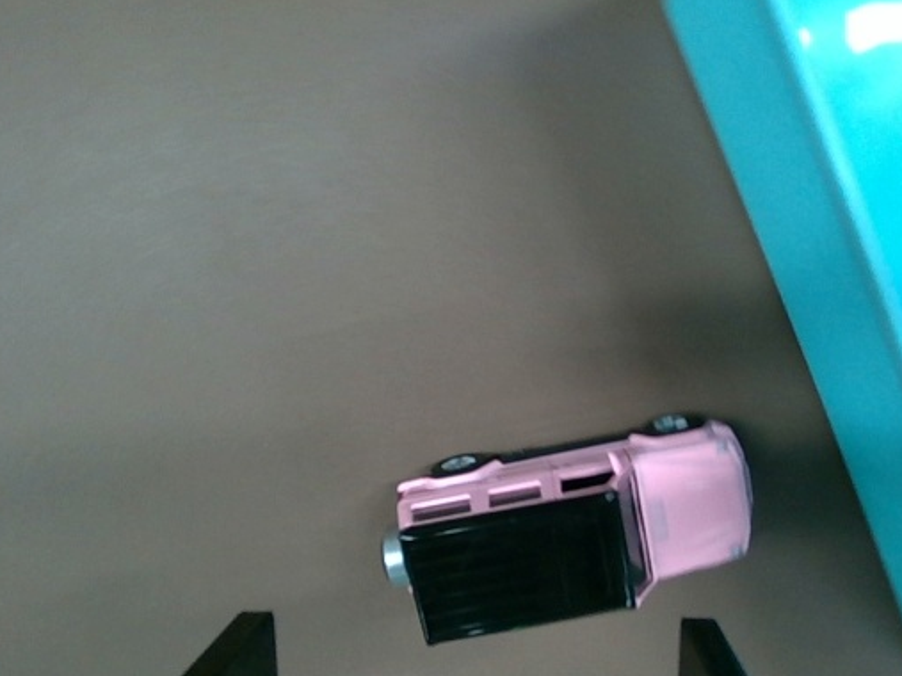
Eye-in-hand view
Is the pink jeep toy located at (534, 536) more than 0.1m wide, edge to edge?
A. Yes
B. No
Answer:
B.
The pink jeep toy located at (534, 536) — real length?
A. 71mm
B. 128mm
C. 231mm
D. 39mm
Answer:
B.
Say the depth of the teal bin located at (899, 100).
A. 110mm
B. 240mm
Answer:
B.
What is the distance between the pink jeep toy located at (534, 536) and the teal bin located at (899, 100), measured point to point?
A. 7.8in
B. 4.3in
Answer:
A.
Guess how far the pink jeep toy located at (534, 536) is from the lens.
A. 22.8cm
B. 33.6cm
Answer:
A.
